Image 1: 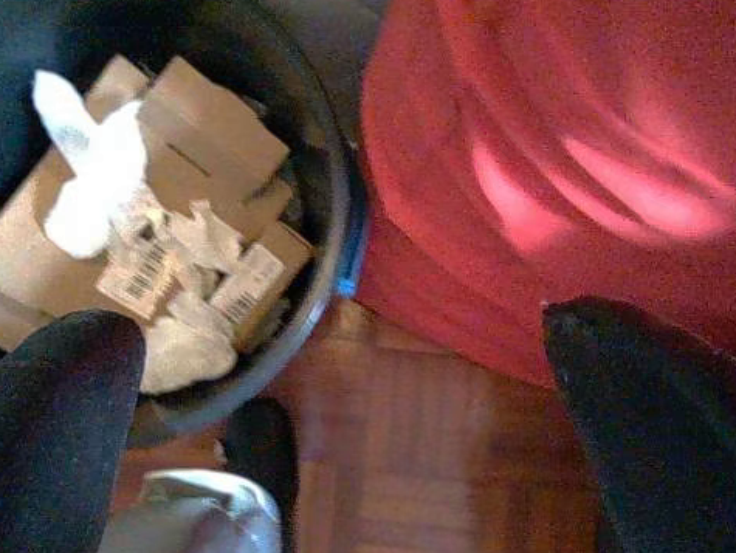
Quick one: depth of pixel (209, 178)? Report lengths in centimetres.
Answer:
45.7 cm.
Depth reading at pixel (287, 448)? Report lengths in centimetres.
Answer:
57.8 cm.
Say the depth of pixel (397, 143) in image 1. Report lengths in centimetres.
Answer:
29.4 cm.
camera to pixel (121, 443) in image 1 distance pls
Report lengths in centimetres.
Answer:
9.2 cm.
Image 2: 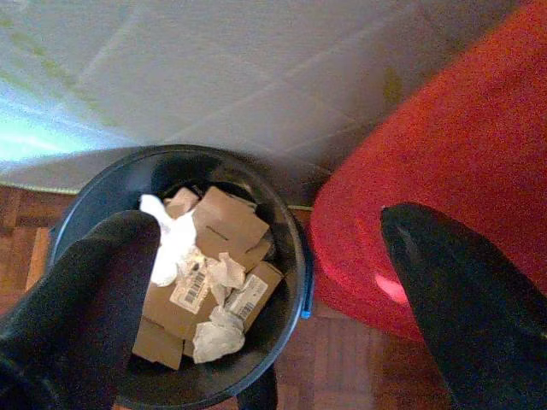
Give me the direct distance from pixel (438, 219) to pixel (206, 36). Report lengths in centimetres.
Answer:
17.9 cm.
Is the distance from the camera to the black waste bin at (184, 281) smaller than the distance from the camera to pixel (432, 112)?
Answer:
No.
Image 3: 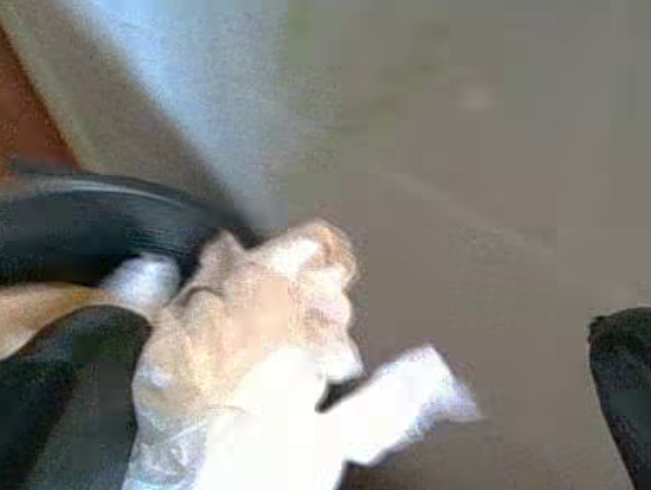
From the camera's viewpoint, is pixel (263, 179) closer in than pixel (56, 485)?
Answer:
No.
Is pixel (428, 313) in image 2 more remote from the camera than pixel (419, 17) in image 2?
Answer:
No.
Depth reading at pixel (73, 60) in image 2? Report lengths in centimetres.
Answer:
23.5 cm.
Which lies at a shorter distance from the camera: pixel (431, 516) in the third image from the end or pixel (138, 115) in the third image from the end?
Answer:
Pixel (138, 115) in the third image from the end.
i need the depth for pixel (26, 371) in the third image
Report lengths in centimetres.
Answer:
7.4 cm.
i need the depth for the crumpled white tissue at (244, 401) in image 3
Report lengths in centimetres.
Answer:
10.0 cm.
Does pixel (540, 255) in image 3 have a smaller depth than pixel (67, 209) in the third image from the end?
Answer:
Yes.
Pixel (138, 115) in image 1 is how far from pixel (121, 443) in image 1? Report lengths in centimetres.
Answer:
38.0 cm.
